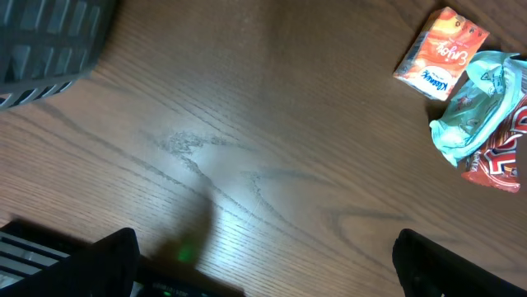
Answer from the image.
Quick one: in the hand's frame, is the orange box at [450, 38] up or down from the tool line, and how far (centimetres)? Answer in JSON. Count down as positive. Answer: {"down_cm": -6}
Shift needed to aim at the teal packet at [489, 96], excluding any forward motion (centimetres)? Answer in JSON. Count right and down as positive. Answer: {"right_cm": 23, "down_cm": 0}
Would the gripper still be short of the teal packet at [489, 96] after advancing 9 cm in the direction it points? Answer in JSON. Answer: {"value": true}
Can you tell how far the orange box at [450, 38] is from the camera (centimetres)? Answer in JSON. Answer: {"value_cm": 25}
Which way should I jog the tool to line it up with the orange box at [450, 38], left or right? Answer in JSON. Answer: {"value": "right"}
